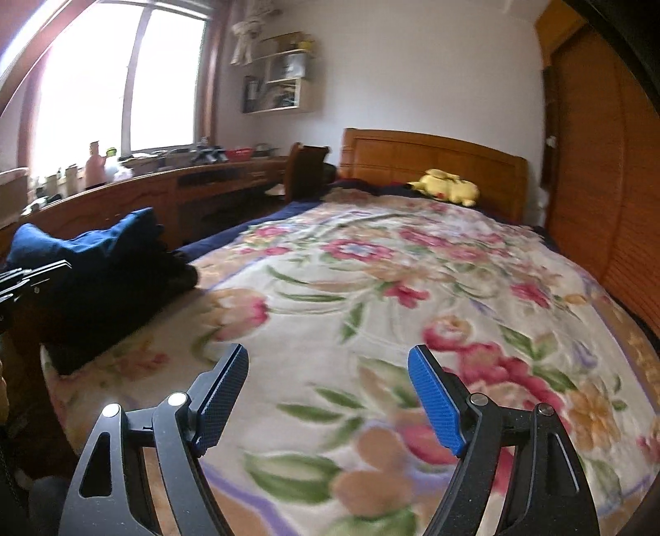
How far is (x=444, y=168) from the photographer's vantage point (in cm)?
152.0

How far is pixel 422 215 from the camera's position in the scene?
1.25 metres

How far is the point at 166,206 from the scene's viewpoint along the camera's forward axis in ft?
3.15

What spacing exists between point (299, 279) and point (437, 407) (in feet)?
1.43

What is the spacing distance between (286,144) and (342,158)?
551 millimetres

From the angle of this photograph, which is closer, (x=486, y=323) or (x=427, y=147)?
(x=486, y=323)

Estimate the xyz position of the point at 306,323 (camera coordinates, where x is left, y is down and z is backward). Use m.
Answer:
(0.031, 0.061, -0.360)

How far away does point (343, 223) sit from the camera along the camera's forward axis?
0.94m

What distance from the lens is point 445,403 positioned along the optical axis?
0.233 ft

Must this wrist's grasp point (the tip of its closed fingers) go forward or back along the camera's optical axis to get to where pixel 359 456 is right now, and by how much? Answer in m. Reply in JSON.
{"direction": "forward", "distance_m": 0.054}

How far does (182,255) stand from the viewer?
0.40 metres

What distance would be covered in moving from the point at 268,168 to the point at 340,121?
0.69 meters

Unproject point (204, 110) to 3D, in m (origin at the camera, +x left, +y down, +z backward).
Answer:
(0.904, -1.239, -1.384)

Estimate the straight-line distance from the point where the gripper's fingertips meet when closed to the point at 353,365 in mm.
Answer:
173

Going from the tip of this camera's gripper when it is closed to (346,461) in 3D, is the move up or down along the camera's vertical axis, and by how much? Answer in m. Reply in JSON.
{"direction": "down", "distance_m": 0.121}

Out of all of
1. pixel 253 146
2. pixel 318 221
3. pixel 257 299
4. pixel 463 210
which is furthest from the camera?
pixel 253 146

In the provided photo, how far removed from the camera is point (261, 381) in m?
0.26

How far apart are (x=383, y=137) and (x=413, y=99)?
40.2 centimetres

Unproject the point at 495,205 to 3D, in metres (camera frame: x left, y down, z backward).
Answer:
(-1.173, -0.529, -1.451)

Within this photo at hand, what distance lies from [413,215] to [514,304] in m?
0.87

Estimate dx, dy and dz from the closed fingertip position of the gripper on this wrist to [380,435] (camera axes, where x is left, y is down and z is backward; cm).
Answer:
(-4.7, 10.9, -7.4)

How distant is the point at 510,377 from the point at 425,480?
19.8 cm

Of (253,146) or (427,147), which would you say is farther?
(253,146)

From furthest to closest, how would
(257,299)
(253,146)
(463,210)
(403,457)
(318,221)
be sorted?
(253,146) → (463,210) → (318,221) → (257,299) → (403,457)

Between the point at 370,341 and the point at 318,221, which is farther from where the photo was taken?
the point at 318,221

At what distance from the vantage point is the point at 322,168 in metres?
1.50

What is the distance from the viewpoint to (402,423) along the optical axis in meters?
0.21
